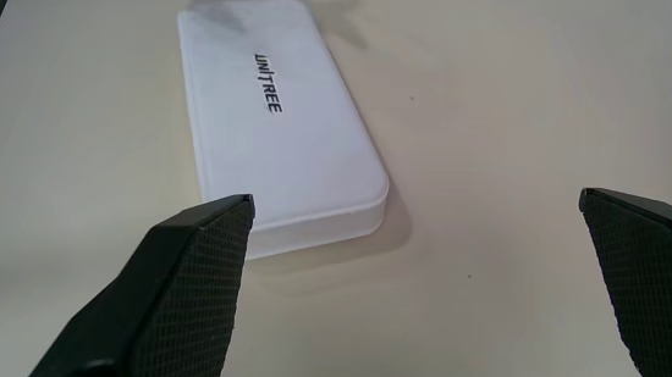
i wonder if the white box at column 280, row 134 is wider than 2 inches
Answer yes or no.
yes

